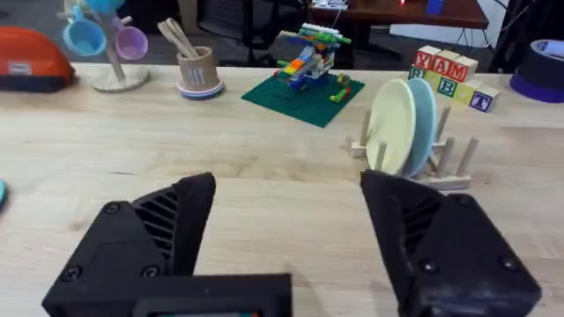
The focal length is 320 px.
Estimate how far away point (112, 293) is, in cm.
9.8
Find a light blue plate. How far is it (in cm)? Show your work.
Pixel: (426, 104)
Opposite edges: (418, 170), (423, 80)
Apparent size = √((423 − 418)² + (170 − 80)²) = 90 px
Actual size ≈ 9.7 cm
Distance from the camera = focal length × actual size ÷ apparent size = 320 × 9.7 ÷ 90 = 34.5 cm
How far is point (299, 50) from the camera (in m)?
2.590
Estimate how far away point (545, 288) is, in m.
0.294
